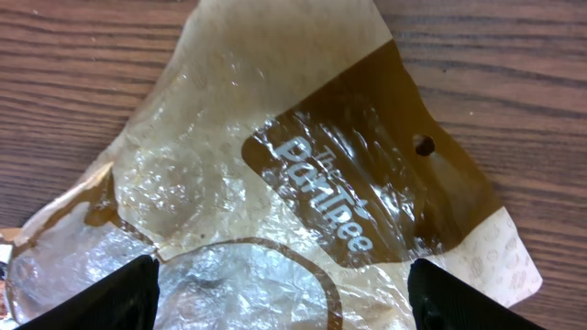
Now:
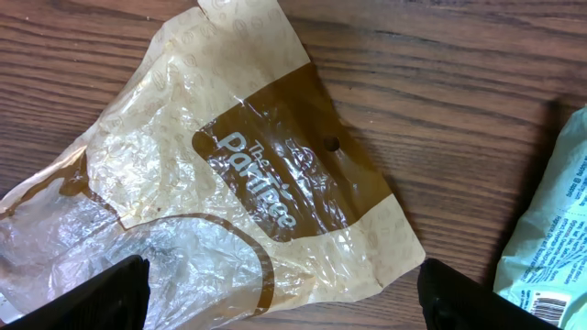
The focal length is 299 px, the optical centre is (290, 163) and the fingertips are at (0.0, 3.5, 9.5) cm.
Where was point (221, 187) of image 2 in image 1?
[277, 206]
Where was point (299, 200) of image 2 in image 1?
[379, 219]
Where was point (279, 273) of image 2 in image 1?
[348, 305]
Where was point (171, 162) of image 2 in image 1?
[216, 179]
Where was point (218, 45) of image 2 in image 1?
[273, 23]
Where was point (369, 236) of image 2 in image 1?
[473, 262]
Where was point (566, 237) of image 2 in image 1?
out of view
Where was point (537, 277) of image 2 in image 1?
out of view
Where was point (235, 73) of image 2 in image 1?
[298, 60]
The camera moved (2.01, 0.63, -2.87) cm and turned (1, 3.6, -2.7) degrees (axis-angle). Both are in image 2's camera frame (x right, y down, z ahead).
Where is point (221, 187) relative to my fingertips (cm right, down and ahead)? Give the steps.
In image 1: (277, 206)
Lens distortion: small
With the camera's turn undone = (277, 206) rotated by (-1, -3.6, 2.7) degrees = (256, 210)
Shift in x = 256 - 221 = 35 px
Pixels from centre = 256 - 290 = -34 px
Depth = (focal length * move right - pixels from centre * move ahead) / shift = (299 * 2.01 - (-34) * (-2.87)) / 35 = (600.99 - 97.58) / 35 = 503.41 / 35 = 14.4 cm
Right of the camera = (x - centre x) * depth / focal length = (221 - 290) * 14.4 / 299 = -3.3 cm
Down from the camera = (y - centre y) * depth / focal length = (187 - 163) * 14.4 / 299 = 1.2 cm
From the fingertips = (right, down, depth) - fingertips = (-3.3, 1.2, 14.4) - (0.0, 3.5, 9.5) = (-3.3, -2.3, 4.9) cm
Between the fingers? no
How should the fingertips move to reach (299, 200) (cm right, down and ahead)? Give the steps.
In image 1: (379, 219)
Lens distortion: small
With the camera's turn undone = (379, 219) rotated by (-1, -3.6, 2.7) degrees = (356, 227)
Shift in x = 356 - 299 = 57 px
Pixels from centre = 356 - 290 = 66 px
Depth = (focal length * move right - pixels from centre * move ahead) / shift = (299 * 2.01 - 66 * (-2.87)) / 57 = (600.99 - (-189.42)) / 57 = 790.41 / 57 = 13.9 cm
Right of the camera = (x - centre x) * depth / focal length = (299 - 290) * 13.9 / 299 = 0.4 cm
Down from the camera = (y - centre y) * depth / focal length = (200 - 163) * 13.9 / 299 = 1.7 cm
From the fingertips = (right, down, depth) - fingertips = (0.4, 1.7, 13.9) - (0.0, 3.5, 9.5) = (0.4, -1.8, 4.4) cm
Between the fingers? no
